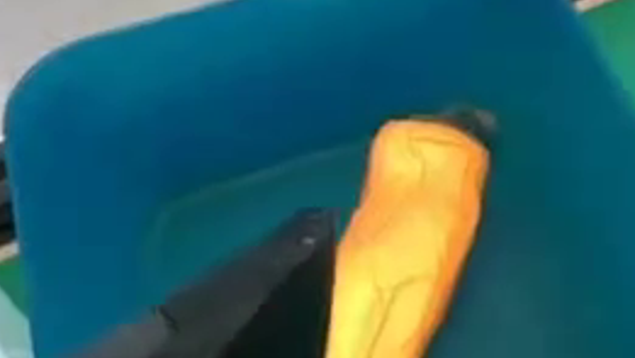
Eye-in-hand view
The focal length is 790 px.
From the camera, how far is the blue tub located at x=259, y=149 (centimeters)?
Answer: Approximately 24.6 cm
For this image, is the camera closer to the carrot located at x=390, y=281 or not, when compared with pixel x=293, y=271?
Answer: No
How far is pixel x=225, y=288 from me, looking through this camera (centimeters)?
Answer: Approximately 8.4 cm
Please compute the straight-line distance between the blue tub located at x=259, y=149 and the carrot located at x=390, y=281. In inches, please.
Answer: Approximately 2.7 in
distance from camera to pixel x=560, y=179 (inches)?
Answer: Approximately 8.7 in
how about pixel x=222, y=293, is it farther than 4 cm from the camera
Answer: Yes
